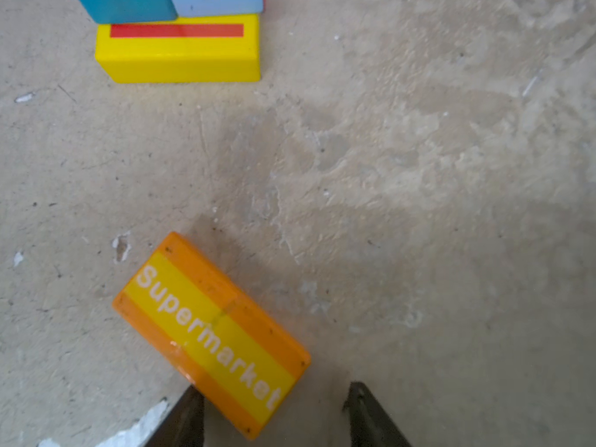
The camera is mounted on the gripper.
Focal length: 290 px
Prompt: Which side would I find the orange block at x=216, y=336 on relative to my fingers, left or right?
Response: Left!

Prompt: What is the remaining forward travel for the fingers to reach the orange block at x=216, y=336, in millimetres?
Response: Still 5 mm.

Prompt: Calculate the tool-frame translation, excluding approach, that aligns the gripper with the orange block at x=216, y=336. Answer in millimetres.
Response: Move 17 mm left and 21 mm up.

